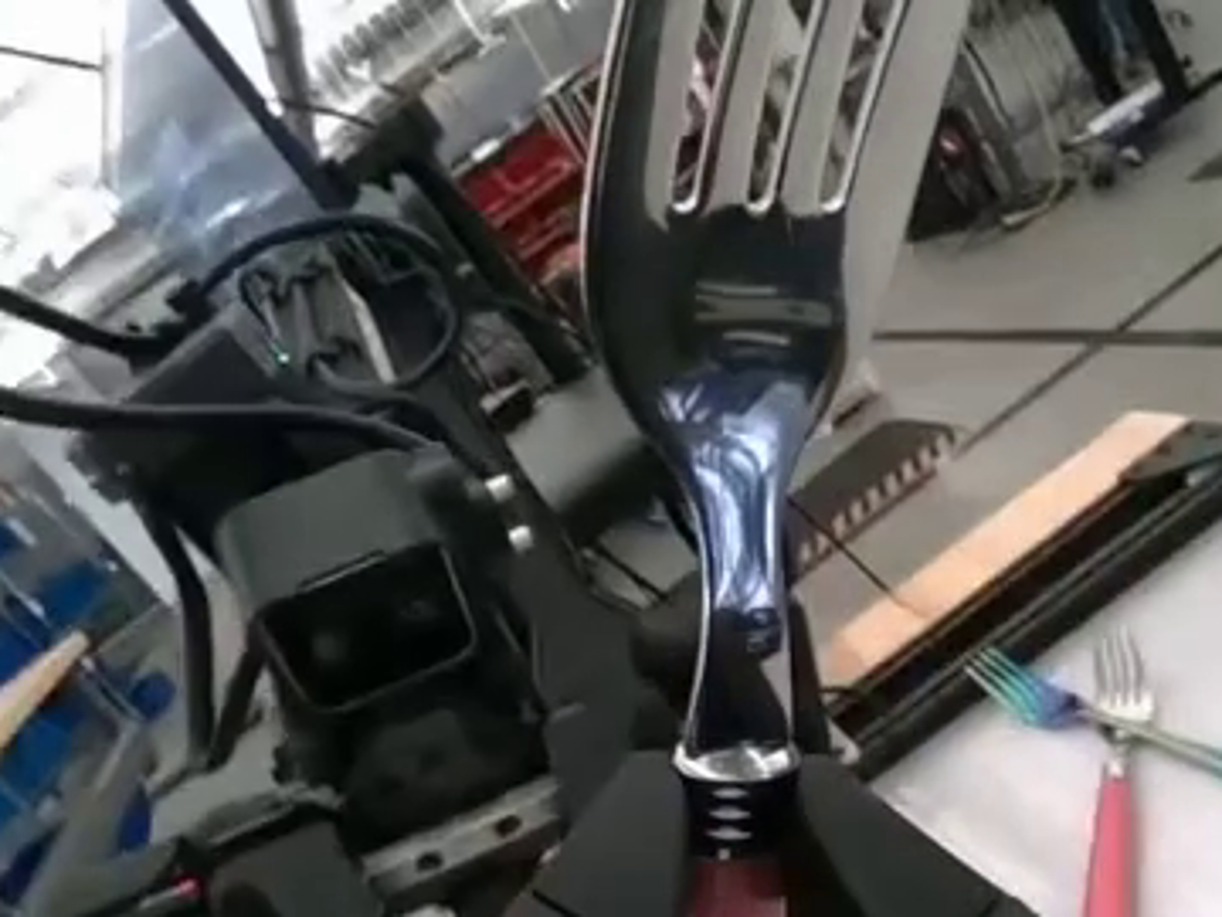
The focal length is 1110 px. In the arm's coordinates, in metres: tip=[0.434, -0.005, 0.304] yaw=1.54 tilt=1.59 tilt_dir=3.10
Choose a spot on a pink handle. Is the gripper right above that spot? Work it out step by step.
Pink handle: pixel (724, 891)
Spot straight below the gripper: (733, 805)
Gap right in the picture ≈ -0.004 m
Gap up in the picture ≈ -0.011 m
Picture right, in the arm's axes = (cos(yaw), sin(yaw)) = (cos(1.54), sin(1.54)) = (0.031, 1.000)
Picture up, in the arm's axes = (-sin(yaw), cos(yaw)) = (-1.000, 0.031)
Move = gap right · picture right + gap up · picture up = -0.004 · (0.031, 1.000) + (-0.011) · (-1.000, 0.031) = (0.011, -0.004) m
Goal = tip + move = (0.434, -0.005) + (0.011, -0.004) = (0.445, -0.009) m
Distance to move = √(0.011² + (-0.004)²) = 0.012 m
Lined up (within 0.02 m)? 0.012 < 0.02, so yes
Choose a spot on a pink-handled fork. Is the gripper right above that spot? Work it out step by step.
Pink-handled fork: pixel (714, 236)
Spot straight below the gripper: (733, 805)
Gap right in the picture ≈ 0.029 m
Gap up in the picture ≈ 0.012 m
Picture right, in the arm's axes = (cos(yaw), sin(yaw)) = (cos(1.54), sin(1.54)) = (0.031, 1.000)
Picture up, in the arm's axes = (-sin(yaw), cos(yaw)) = (-1.000, 0.031)
Move = gap right · picture right + gap up · picture up = 0.029 · (0.031, 1.000) + 0.012 · (-1.000, 0.031) = (-0.011, 0.029) m
Goal = tip + move = (0.434, -0.005) + (-0.011, 0.029) = (0.423, 0.024) m
Distance to move = √((-0.011)² + 0.029²) = 0.031 m
Lined up (within 0.02 m)? 0.031 ≥ 0.02, so no
